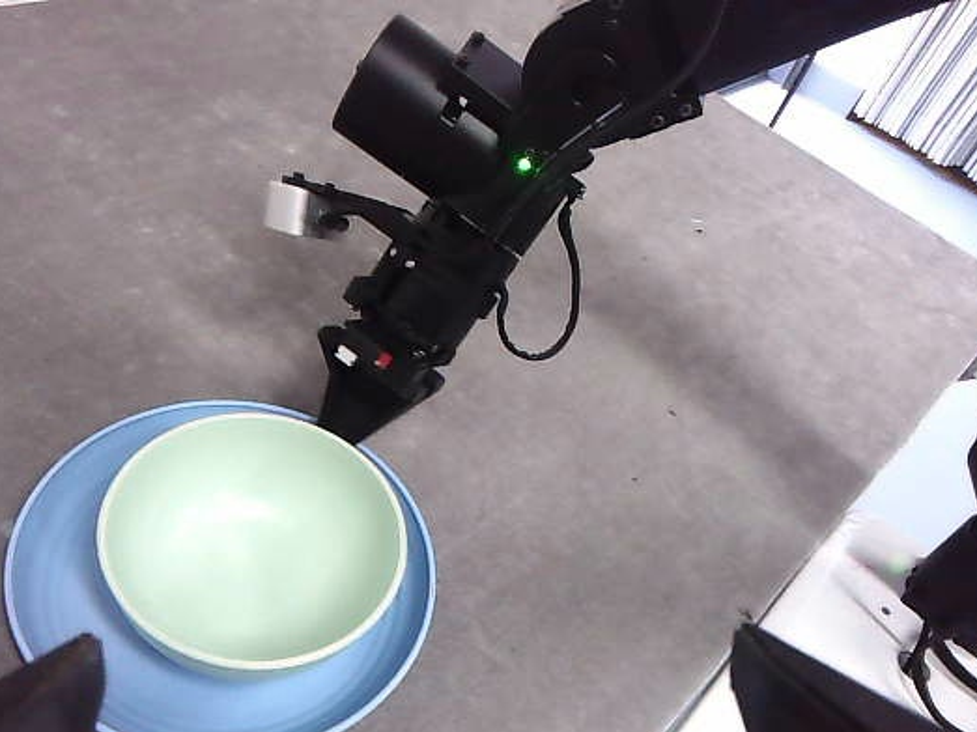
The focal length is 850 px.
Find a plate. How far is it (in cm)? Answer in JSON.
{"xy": [169, 710], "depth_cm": 37.9}
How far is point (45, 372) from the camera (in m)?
0.493
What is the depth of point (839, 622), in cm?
51.0
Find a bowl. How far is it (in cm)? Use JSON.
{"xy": [251, 533], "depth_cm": 44.4}
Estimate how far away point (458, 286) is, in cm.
43.6
